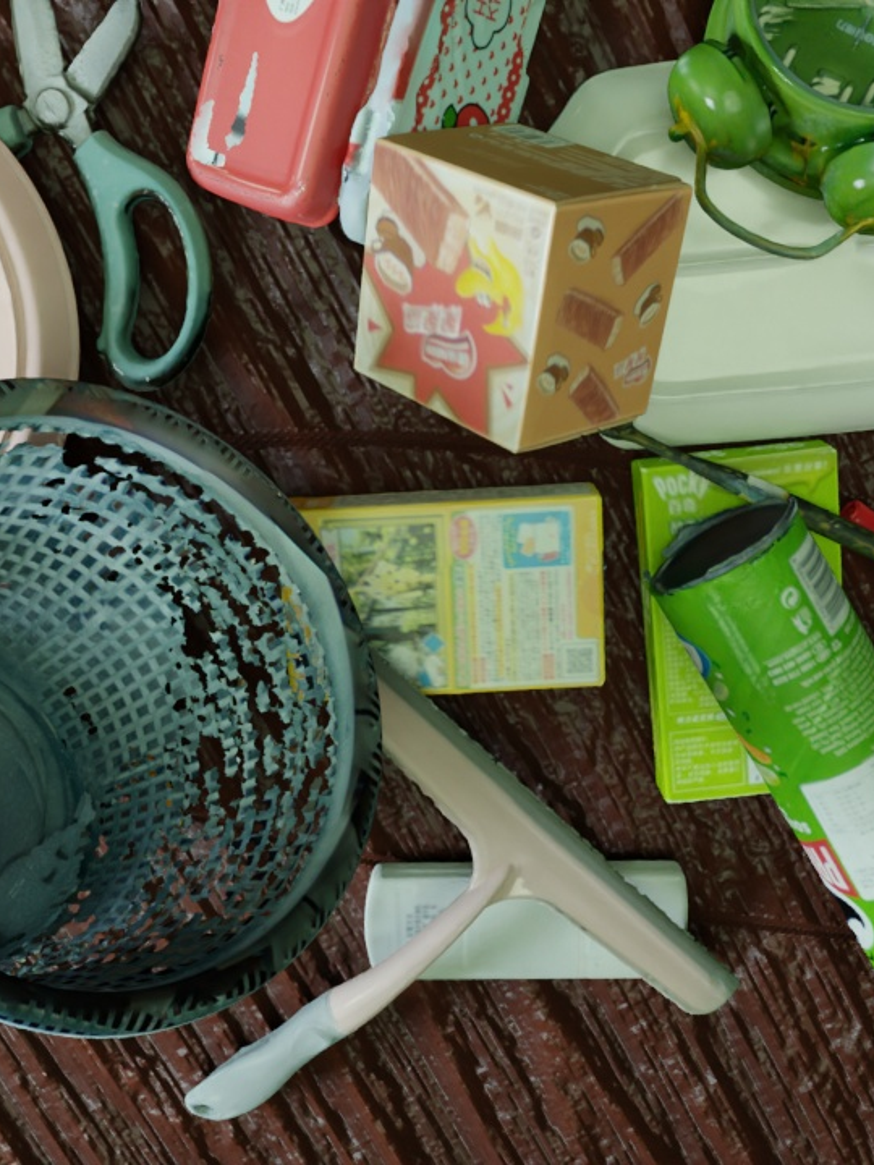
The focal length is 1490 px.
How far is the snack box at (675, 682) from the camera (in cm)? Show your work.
Edge pixels: (732, 449), (760, 795)
Real size: about 15.4 cm
Apparent size = sqrt((760 - 732)^2 + (795 - 449)^2) = 347 px
Depth = focal length * real size / apparent size = 1490 * 15.4 / 347 = 66.1 cm
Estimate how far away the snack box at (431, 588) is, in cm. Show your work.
Edge pixels: (303, 517), (602, 500)
Real size: about 13.1 cm
Apparent size = sqrt((602 - 303)^2 + (517 - 500)^2) = 299 px
Depth = focal length * real size / apparent size = 1490 * 13.1 / 299 = 65.3 cm
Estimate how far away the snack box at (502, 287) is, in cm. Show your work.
Edge pixels: (360, 287), (673, 287)
Real size: about 11.9 cm
Apparent size = 673 - 360 = 313 px
Depth = focal length * real size / apparent size = 1490 * 11.9 / 313 = 56.6 cm
